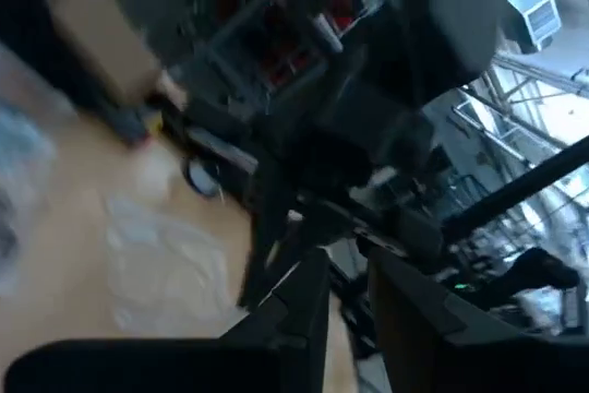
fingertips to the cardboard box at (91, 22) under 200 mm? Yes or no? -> No
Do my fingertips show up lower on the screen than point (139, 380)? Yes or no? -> No
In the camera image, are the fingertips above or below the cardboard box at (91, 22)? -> Below
